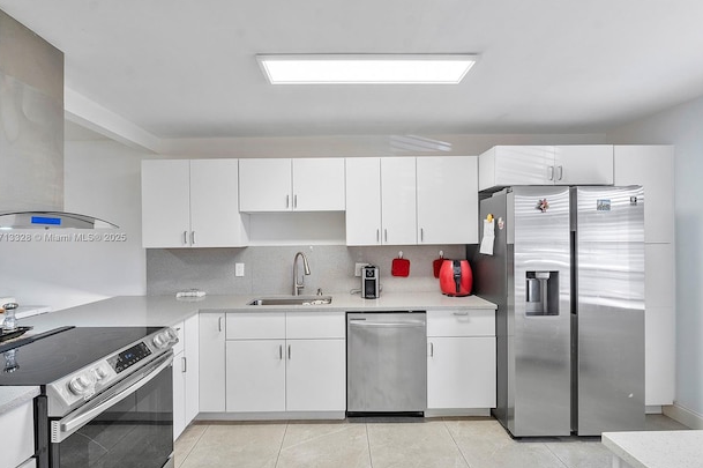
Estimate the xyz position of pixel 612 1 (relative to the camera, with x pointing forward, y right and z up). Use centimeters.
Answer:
(174, 109, 97)

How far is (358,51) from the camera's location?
7.07ft

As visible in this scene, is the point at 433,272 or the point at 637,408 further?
the point at 433,272

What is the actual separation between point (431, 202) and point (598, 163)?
1.32m

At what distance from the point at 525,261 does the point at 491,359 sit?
865 mm

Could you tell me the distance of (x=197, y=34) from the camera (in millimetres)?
1959

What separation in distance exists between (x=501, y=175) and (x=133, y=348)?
2.75 meters

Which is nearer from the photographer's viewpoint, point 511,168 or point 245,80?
point 245,80

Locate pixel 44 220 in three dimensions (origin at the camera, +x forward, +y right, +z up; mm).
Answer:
(1960, -1477, 67)

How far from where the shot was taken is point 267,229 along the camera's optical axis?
155 inches

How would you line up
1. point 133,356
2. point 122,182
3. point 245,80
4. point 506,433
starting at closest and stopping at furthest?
point 133,356 < point 245,80 < point 506,433 < point 122,182

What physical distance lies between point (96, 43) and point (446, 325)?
2895 millimetres

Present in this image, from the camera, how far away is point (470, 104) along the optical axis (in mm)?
3052

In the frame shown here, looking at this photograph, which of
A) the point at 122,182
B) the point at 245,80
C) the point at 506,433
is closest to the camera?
the point at 245,80

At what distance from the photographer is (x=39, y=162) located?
1.95m

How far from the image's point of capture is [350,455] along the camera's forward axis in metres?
2.74

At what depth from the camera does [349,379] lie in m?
3.24

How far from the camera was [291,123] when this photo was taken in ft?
11.4

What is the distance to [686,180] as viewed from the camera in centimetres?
322

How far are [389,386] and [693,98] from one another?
3.14 meters

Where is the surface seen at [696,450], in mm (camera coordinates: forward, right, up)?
(1010, 847, -530)

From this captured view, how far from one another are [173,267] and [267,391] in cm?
153

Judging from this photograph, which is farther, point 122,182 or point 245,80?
point 122,182
